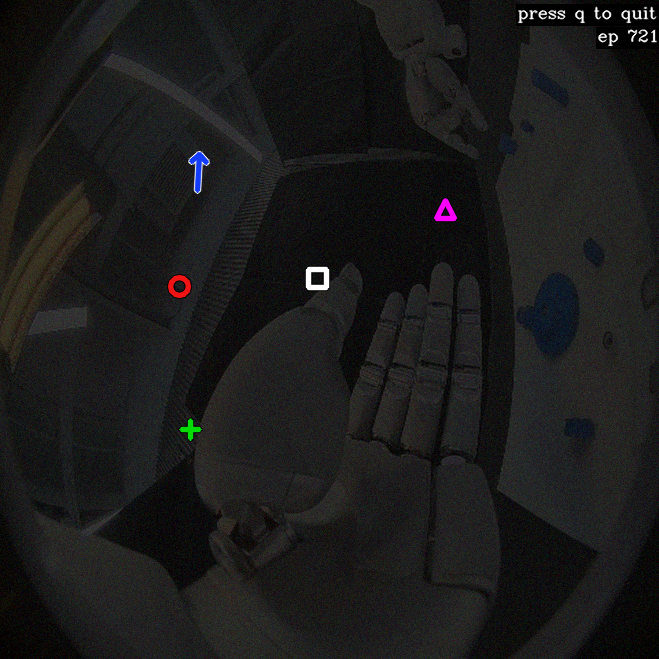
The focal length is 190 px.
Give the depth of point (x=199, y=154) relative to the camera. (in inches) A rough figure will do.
52 inches
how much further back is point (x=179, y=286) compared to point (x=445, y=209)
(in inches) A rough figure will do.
21 inches
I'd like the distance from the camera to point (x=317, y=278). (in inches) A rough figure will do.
34 inches
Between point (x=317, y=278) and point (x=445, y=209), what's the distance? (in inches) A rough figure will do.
27 inches
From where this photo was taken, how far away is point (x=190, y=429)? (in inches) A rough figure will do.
34 inches
